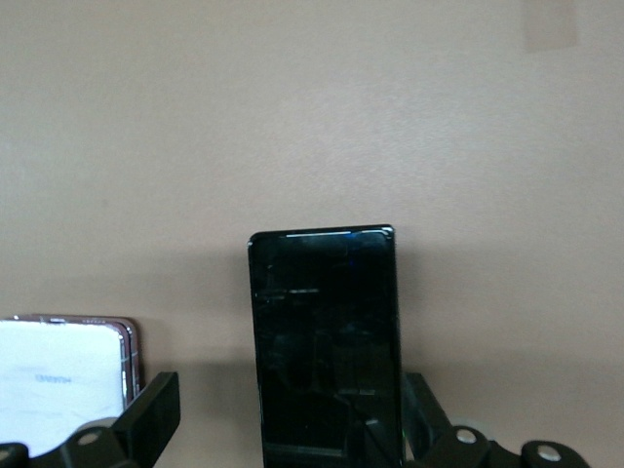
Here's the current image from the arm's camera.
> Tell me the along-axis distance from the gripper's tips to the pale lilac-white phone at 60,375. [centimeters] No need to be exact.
3 cm
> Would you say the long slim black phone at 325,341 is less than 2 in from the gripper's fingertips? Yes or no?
Yes
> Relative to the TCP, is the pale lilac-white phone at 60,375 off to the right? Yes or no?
No
